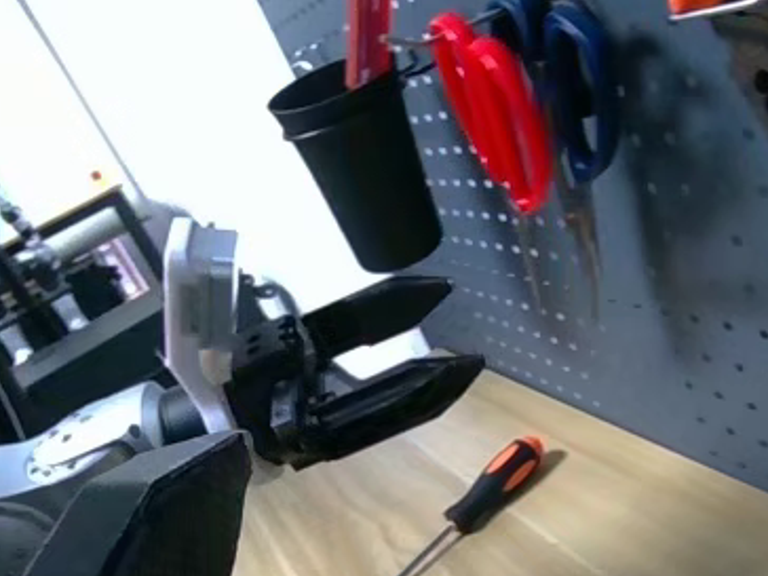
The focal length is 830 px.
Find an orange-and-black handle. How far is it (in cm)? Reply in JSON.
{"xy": [517, 463], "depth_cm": 57.3}
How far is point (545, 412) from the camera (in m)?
0.648
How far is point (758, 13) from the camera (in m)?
0.260
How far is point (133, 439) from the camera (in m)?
0.347
